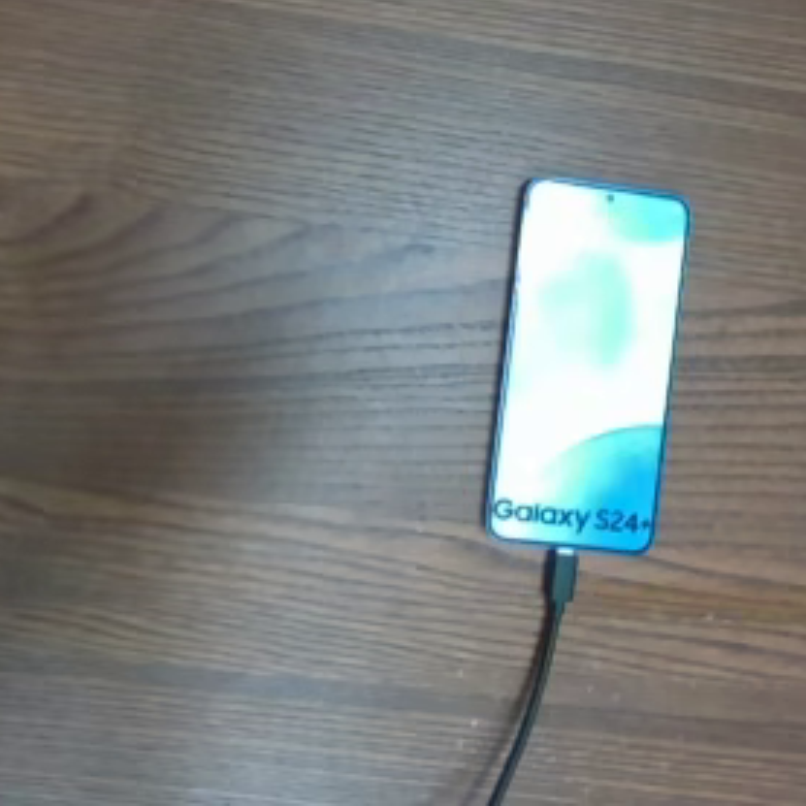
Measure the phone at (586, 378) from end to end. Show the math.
True size ≈ 15.6 cm
Opposite edges: (568, 544), (608, 186)
Size in the image = sqrt((608 - 568)^2 + (544 - 186)^2) = 360 px
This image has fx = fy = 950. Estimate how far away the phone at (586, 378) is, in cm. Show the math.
Depth = focal length * true size / size in the image = 950 * 15.6 / 360 = 41.2 cm
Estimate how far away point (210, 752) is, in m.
0.398
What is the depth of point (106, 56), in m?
0.400
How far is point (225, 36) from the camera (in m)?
0.405
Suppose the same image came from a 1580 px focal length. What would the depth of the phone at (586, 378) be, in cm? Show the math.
Depth = focal length * true size / size in the image = 1580 * 15.6 / 360 = 68.5 cm
